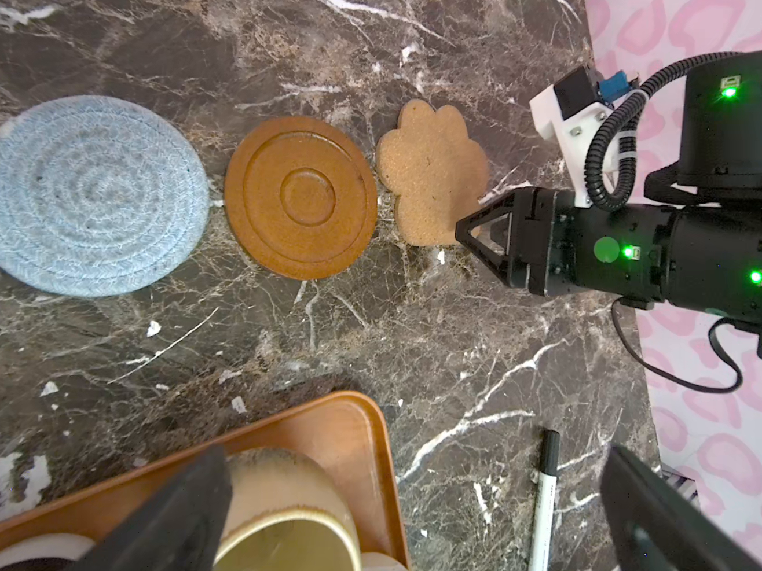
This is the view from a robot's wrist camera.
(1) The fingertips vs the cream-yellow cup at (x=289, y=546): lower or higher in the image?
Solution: higher
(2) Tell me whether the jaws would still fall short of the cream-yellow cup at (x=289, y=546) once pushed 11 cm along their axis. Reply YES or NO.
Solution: NO
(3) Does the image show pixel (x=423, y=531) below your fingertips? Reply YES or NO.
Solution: YES
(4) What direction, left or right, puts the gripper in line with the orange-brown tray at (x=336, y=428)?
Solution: left
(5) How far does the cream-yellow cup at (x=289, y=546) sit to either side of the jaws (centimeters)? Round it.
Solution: left 8 cm
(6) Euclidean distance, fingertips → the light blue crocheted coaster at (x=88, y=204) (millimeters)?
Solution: 228 mm
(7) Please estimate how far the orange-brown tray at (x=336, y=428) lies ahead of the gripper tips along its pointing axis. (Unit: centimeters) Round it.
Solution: 14 cm
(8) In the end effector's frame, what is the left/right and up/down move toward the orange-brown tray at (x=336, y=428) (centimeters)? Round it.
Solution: left 5 cm and down 15 cm
